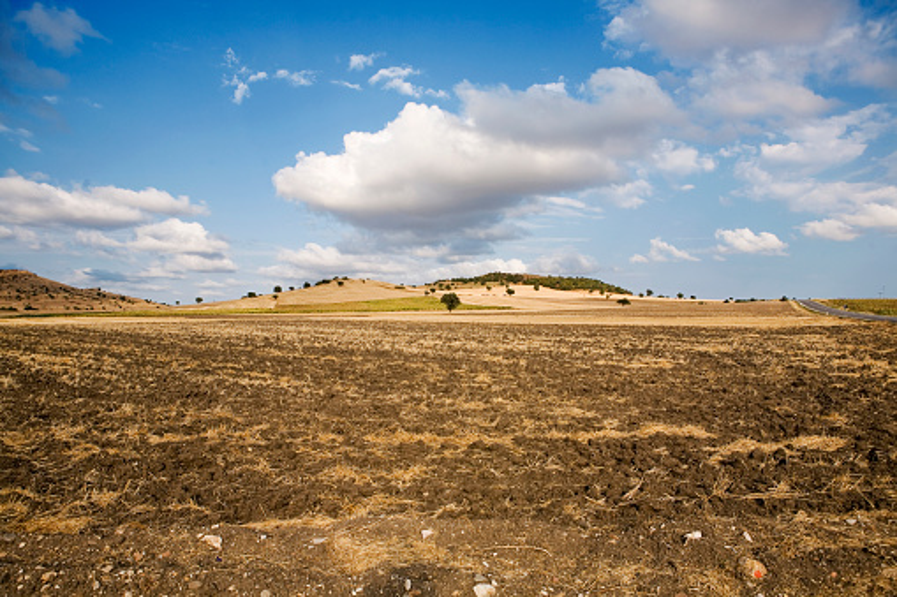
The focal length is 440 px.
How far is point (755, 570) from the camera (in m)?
5.652
